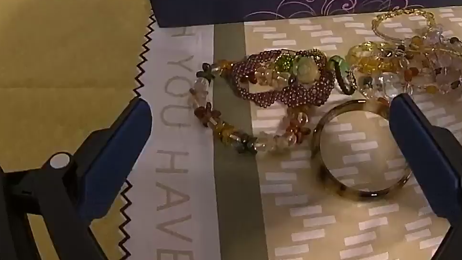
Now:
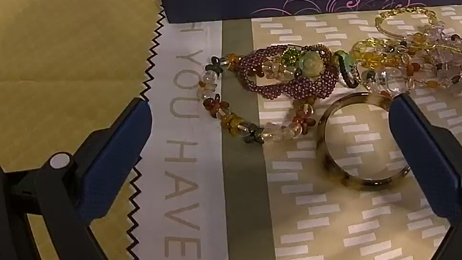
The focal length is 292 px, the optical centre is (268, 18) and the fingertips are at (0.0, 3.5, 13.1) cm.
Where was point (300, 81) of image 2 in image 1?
[294, 89]
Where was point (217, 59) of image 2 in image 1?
[208, 65]
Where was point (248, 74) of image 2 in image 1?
[241, 81]
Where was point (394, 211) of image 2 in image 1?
[391, 221]
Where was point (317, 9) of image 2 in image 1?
[312, 12]
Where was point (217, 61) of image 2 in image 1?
[209, 67]
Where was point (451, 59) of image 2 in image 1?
[450, 63]
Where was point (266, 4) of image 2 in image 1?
[259, 7]
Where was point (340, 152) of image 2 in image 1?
[336, 162]
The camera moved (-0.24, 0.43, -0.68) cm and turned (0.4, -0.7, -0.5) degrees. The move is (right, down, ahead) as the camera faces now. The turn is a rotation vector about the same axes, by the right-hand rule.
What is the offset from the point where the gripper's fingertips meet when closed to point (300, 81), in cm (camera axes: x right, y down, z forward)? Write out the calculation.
Same point in image 1: (294, 89)
Lens distortion: small
Without the rotation = (294, 89) rotated by (-0.4, 0.7, 0.5) degrees = (297, 91)
Parallax in y = 91 − 81 = 10 px
Pixels from centre = 91 − 18 = 73 px
Depth = (focal length × move down − pixels from centre × move ahead) / parallax = (292 × 0.43 − 73 × (-0.68)) / 10 = (125.56 − (-49.64)) / 10 = 175.2 / 10 = 17.5 cm
Right of the camera = (x − centre x) × depth / focal length = (300 − 268) × 17.5 / 292 = 1.9 cm
Down from the camera = (y − centre y) × depth / focal length = (81 − 18) × 17.5 / 292 = 3.8 cm
From the fingertips = (right, down, depth) − fingertips = (1.9, 3.8, 17.5) − (0.0, 3.5, 13.1) = (1.9, 0.3, 4.4) cm
Between the fingers? no
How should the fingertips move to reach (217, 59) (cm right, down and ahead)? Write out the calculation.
Same point in image 1: (208, 65)
Lens distortion: small
Without the rotation = (208, 65) rotated by (-0.4, 0.7, 0.5) degrees = (211, 66)
Parallax in y = 66 − 59 = 7 px, too small to triangulate
Depth ≈ 18.5 cm
Right of the camera = (x − centre x) × depth / focal length = (217 − 268) × 18.5 / 292 = -3.2 cm
Down from the camera = (y − centre y) × depth / focal length = (59 − 18) × 18.5 / 292 = 2.6 cm
From the fingertips = (right, down, depth) − fingertips = (-3.2, 2.6, 18.5) − (0.0, 3.5, 13.1) = (-3.2, -0.9, 5.4) cm
Between the fingers? no
